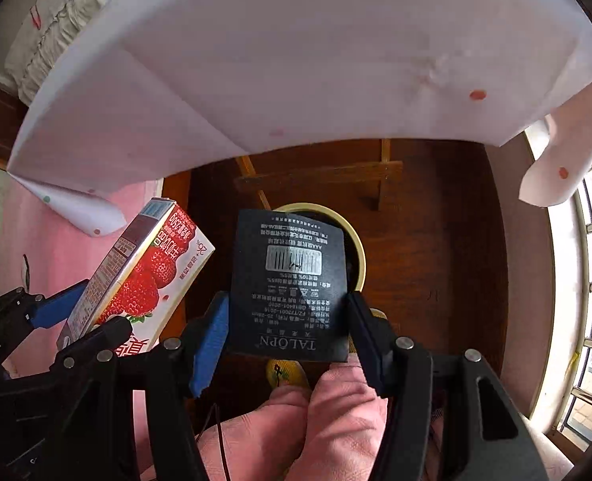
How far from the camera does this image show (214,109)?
12.1 cm

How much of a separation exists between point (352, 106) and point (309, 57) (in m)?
0.043

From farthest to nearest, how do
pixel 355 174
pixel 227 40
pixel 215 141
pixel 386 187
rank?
pixel 386 187, pixel 355 174, pixel 215 141, pixel 227 40

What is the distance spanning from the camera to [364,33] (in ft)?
0.229

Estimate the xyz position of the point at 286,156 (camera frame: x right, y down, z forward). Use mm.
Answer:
(-32, -278, 778)

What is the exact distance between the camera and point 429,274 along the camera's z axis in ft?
2.006

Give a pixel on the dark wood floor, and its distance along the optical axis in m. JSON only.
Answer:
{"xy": [434, 238], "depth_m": 0.620}

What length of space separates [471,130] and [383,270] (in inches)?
21.80

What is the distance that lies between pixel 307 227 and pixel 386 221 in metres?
0.598

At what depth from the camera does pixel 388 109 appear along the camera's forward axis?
0.120m

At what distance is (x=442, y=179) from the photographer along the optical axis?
633mm

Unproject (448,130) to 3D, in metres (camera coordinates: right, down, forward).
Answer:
(0.106, -0.074, 0.132)

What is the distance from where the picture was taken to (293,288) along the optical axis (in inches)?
4.19

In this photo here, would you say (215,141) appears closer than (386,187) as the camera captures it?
Yes

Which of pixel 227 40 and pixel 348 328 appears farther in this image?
pixel 348 328

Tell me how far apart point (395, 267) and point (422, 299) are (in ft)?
0.411

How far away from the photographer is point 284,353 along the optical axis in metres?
0.099

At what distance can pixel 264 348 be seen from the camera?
0.099 meters

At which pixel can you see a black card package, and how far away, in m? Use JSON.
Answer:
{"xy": [290, 286], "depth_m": 0.106}
